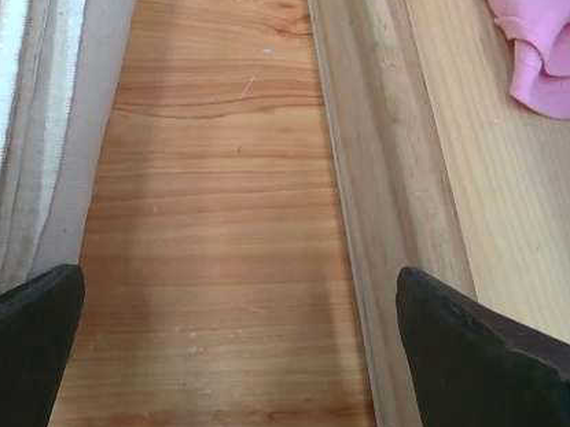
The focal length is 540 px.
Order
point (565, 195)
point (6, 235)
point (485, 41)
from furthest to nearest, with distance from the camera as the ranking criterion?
point (485, 41), point (565, 195), point (6, 235)

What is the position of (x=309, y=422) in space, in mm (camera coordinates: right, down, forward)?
(8, 72, 185)

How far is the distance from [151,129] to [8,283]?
10.0 centimetres

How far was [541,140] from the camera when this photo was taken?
0.833 feet

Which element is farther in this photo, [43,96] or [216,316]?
[216,316]

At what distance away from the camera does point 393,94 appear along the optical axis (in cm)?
18.2

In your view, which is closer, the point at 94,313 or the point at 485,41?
the point at 94,313

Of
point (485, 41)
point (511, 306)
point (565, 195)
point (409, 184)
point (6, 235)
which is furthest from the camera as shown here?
point (485, 41)

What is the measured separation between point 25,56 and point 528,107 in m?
0.222

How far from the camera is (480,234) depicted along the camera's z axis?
0.227m

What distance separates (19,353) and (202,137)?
0.122m

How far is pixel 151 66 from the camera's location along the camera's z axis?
21.9cm

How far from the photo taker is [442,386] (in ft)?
0.377

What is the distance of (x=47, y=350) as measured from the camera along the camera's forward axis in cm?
12.5

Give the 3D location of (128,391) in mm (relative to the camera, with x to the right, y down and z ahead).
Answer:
(-51, 59, 173)

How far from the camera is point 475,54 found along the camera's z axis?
10.33 inches

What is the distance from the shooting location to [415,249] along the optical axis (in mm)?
165

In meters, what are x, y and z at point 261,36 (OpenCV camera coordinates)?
(-0.011, -0.080, 0.240)

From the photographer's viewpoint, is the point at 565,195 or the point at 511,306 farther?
the point at 565,195

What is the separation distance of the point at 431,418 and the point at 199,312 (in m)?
0.093

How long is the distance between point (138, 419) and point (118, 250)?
0.058m

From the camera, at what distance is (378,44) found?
18.8 centimetres
